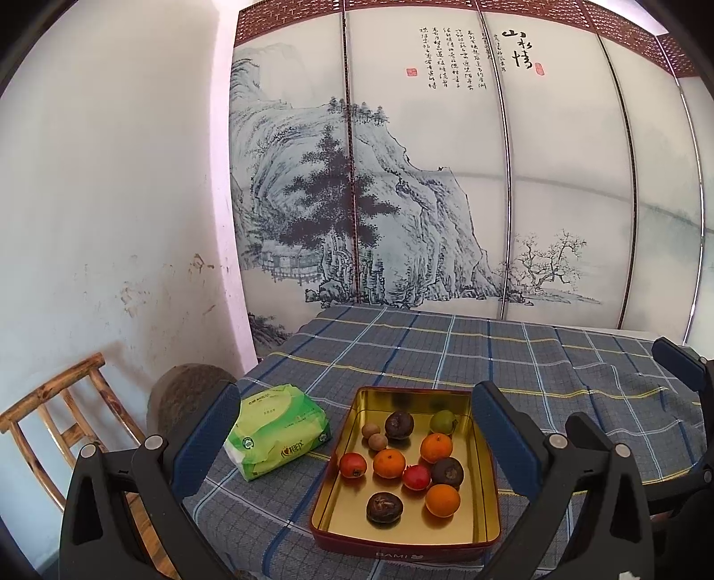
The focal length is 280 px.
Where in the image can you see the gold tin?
(484, 451)

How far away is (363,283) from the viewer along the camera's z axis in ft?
3.026

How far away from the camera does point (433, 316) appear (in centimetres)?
76.4

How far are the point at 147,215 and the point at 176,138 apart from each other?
31.2 centimetres

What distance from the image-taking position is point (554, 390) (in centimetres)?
39.0

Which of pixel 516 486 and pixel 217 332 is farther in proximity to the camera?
pixel 217 332

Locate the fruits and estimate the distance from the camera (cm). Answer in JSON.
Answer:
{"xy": [388, 464], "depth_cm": 27.3}

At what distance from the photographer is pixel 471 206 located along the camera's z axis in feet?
2.457

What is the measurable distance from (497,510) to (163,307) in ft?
3.364

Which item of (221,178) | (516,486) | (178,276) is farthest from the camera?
(221,178)

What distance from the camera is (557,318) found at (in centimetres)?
74.1

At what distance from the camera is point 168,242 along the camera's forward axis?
787 millimetres

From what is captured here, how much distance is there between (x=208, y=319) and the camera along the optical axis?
998 mm

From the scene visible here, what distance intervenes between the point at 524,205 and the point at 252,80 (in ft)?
3.519

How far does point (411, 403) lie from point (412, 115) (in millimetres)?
793

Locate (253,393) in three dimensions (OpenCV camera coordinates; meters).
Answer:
(-0.182, 0.161, 0.450)

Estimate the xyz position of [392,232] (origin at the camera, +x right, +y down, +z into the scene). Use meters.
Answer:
(0.117, -0.222, 0.839)

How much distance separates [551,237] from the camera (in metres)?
0.685

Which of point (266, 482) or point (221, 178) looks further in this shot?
point (221, 178)

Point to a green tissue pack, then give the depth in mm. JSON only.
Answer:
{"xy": [277, 433], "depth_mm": 295}
